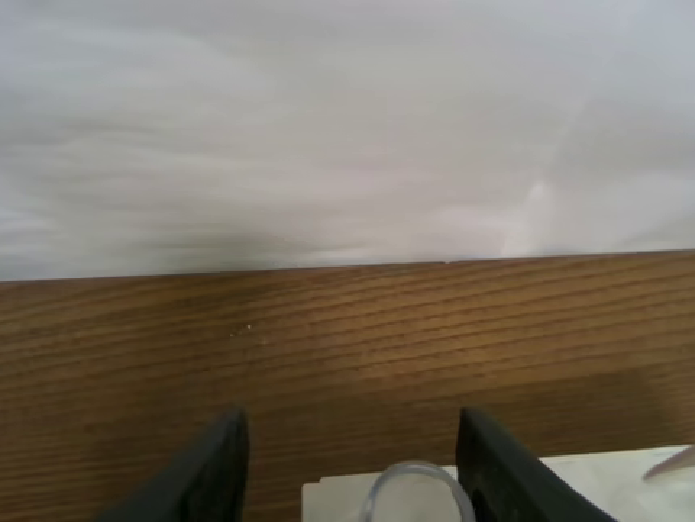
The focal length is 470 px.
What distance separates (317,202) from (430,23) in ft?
0.314

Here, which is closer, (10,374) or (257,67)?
(257,67)

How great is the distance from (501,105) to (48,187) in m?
0.207

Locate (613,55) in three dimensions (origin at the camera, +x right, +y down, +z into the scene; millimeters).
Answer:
(112, -87, 197)

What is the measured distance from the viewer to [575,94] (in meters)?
0.209

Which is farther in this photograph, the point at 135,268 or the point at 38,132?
the point at 135,268

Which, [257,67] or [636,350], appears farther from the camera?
[636,350]

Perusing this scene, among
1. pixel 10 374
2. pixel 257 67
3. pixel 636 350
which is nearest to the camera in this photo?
pixel 257 67

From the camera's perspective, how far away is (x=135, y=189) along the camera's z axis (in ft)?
0.711

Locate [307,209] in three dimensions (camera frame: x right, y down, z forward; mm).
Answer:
(-20, -26, 238)

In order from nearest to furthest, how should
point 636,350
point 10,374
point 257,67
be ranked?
point 257,67 → point 10,374 → point 636,350

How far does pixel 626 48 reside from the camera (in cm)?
19.5

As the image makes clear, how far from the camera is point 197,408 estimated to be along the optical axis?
211mm

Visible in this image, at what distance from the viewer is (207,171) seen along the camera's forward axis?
21.4cm

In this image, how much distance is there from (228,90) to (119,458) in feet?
0.517

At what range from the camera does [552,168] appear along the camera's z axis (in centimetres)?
23.8

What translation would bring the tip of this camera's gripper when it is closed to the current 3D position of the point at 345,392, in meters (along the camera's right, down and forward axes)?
(-0.002, 0.026, 0.124)

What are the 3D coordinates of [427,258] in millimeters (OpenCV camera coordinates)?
(47, -1, 275)

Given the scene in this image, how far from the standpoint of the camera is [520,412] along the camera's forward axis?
0.220 metres

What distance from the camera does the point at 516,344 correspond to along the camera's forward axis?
244mm

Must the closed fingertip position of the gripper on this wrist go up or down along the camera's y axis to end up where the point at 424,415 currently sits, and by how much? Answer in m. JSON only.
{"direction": "down", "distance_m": 0.035}

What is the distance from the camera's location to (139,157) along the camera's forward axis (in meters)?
0.205

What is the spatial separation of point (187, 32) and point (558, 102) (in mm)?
158

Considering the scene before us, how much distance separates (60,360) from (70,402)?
24 millimetres

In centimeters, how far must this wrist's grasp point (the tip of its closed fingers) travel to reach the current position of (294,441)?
11.8

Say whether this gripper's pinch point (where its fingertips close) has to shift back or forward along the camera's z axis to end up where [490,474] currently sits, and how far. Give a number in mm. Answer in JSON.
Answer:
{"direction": "back", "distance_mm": 27}

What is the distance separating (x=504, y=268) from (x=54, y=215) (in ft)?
0.795
